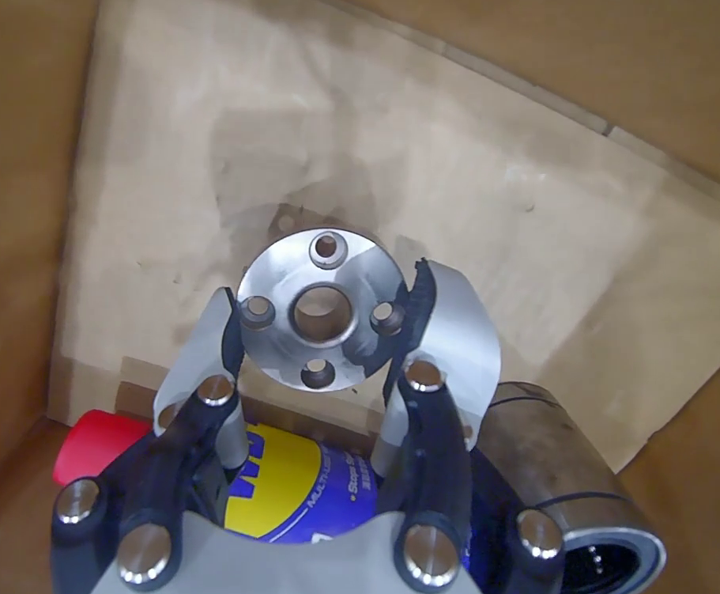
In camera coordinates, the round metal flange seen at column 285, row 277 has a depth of 11.2 cm.
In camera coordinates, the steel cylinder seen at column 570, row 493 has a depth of 12.6 cm.
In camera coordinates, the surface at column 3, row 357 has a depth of 12.2 cm.
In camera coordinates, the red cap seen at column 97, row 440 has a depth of 13.1 cm.
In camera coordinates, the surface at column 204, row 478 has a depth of 7.6 cm.
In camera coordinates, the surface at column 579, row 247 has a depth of 15.4 cm.
